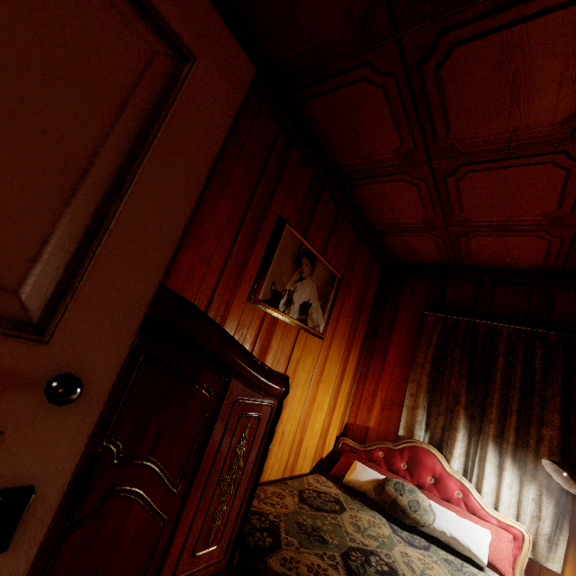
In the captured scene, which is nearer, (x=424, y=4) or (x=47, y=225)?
(x=47, y=225)

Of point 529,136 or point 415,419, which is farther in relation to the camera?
point 415,419

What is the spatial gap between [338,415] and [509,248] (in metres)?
2.28

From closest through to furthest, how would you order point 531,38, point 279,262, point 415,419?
point 531,38, point 279,262, point 415,419

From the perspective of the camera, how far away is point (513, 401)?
2447mm

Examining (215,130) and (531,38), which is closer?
(215,130)

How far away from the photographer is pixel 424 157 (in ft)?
6.32

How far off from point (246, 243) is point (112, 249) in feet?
3.98

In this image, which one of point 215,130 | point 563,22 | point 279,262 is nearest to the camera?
point 215,130

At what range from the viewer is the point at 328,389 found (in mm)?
2822

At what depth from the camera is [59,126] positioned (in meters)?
0.50

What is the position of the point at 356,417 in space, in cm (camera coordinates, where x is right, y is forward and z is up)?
(77, 321, -144)

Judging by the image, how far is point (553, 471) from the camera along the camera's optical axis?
2.02m

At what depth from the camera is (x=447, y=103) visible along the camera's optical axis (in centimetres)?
154

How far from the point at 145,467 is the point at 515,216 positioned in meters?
2.72

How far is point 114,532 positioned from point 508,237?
3.05 m

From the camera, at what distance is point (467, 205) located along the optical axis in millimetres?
2221

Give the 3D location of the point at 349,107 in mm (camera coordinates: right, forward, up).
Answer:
(375, 1752, 1098)

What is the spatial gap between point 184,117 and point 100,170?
0.24m

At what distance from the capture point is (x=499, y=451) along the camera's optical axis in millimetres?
2418

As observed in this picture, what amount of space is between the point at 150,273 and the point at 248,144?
134 cm

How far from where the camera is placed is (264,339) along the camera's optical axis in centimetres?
201

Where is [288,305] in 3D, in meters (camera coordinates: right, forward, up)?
(0.00, 2.15, -0.13)
